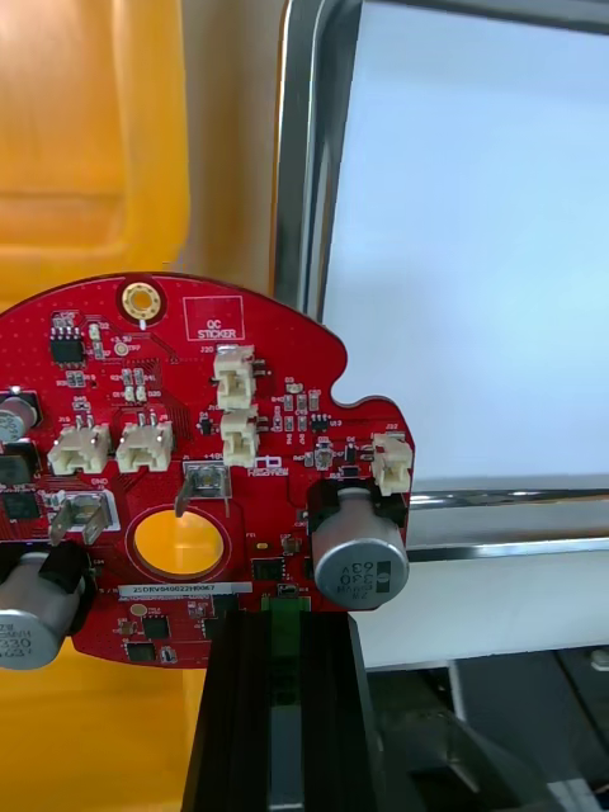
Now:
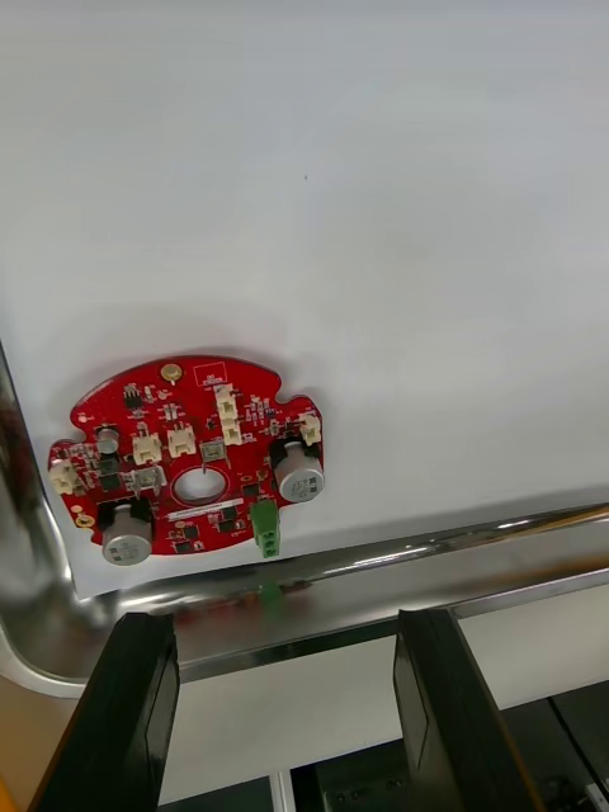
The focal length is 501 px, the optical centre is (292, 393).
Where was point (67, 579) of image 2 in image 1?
hidden
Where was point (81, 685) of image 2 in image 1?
hidden
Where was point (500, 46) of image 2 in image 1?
out of view
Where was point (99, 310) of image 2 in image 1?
[394, 286]
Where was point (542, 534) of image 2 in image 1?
out of view
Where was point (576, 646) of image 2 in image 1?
out of view
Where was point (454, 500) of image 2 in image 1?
[579, 464]
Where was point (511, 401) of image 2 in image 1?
out of view
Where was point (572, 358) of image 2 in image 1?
out of view
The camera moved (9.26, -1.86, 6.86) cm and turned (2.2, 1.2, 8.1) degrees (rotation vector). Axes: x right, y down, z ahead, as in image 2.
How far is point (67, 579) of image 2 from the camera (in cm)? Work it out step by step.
Same point in image 1: hidden, so can't triangulate
Estimated depth ≈ 18.7 cm
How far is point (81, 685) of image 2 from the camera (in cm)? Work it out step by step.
Same point in image 1: hidden, so can't triangulate
Estimated depth ≈ 17.5 cm
